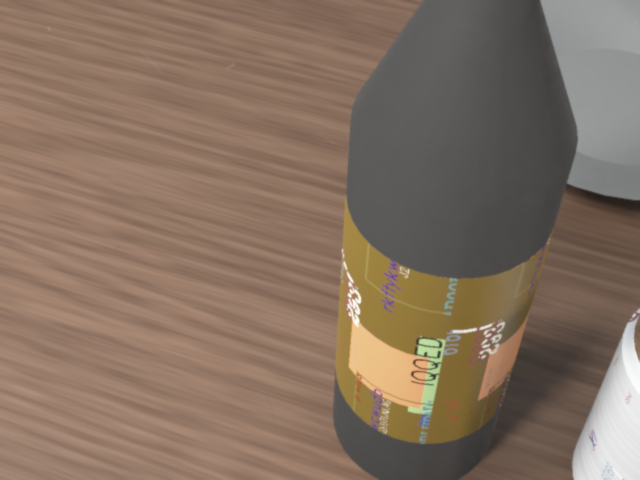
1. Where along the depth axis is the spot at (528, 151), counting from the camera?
approximately 0.314m
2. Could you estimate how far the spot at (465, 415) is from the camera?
approximately 0.416m
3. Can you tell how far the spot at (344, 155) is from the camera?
approximately 0.597m
